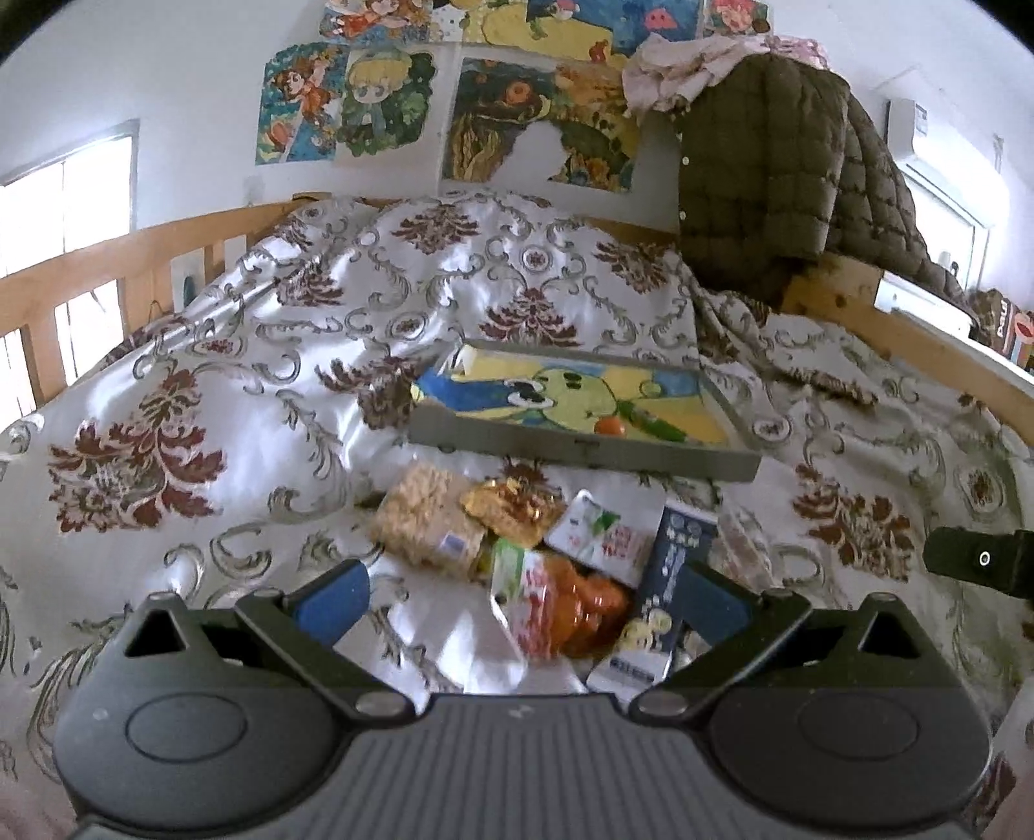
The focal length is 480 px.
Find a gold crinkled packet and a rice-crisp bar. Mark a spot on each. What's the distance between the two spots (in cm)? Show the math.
Gold crinkled packet: pixel (514, 508), depth ≈ 35.1 cm
Rice-crisp bar: pixel (430, 517), depth ≈ 31.2 cm
Offset in the image plane ≈ 5.5 cm
Depth offset = 35.1 − 31.2 = 3.9 cm
Straight-line distance = √(offset in the image plane² + depth offset²) = √(5.5² + 3.9²) = 6.7 cm
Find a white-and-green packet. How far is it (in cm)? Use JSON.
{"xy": [601, 534], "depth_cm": 36.1}
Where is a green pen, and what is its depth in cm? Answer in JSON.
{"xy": [650, 424], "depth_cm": 51.6}
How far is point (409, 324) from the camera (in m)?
0.670
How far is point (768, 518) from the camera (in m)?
0.403
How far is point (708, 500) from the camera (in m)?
0.429
